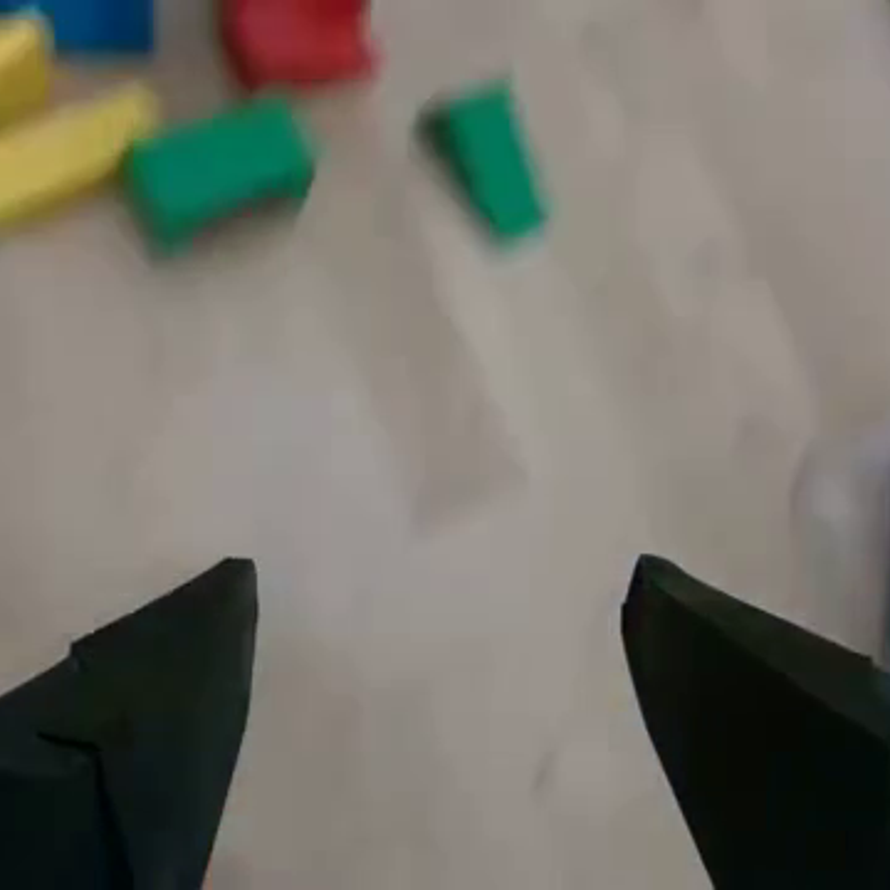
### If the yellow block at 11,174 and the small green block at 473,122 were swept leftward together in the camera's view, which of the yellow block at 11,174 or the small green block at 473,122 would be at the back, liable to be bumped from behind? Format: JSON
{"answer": "the small green block"}

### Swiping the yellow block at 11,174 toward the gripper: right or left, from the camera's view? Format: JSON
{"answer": "right"}

